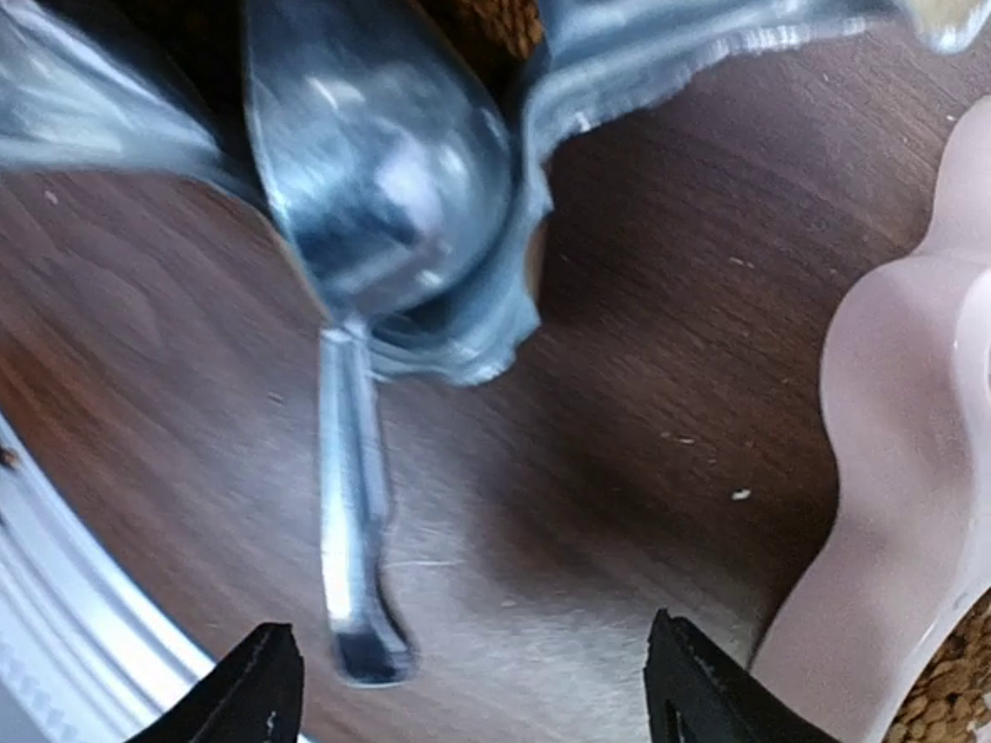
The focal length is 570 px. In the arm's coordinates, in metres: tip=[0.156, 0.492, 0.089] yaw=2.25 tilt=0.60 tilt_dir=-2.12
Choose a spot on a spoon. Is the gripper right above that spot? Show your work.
Spoon: pixel (381, 145)
Where the gripper would land: (524, 567)
Error right in the picture ~ -0.009 m
Error up in the picture ~ 0.087 m
Picture right, in the arm's axes = (cos(yaw), sin(yaw)) = (cos(2.25), sin(2.25)) = (-0.628, 0.778)
Picture up, in the arm's axes = (-sin(yaw), cos(yaw)) = (-0.778, -0.628)
Move = error right * picture right + error up * picture up = -0.009 * (-0.628, 0.778) + 0.087 * (-0.778, -0.628) = (-0.062, -0.062) m
Goal = tip + move = (0.156, 0.492) + (-0.062, -0.062) = (0.094, 0.430) m
Distance to move = sqrt((-0.062)**2 + (-0.062)**2) = 0.088 m
Lined up (within 0.02 m)? 0.088 >= 0.02, so no
